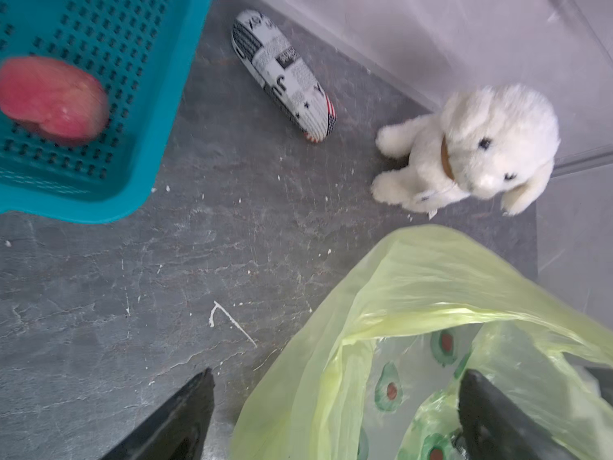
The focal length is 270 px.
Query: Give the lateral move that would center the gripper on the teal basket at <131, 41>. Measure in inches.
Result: Left: 8.1 inches.
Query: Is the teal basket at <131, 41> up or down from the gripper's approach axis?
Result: Up.
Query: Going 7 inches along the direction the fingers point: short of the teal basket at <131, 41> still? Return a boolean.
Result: True
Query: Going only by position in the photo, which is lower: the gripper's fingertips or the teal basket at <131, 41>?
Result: The gripper's fingertips.
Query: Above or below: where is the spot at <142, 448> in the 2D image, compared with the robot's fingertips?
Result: Below.
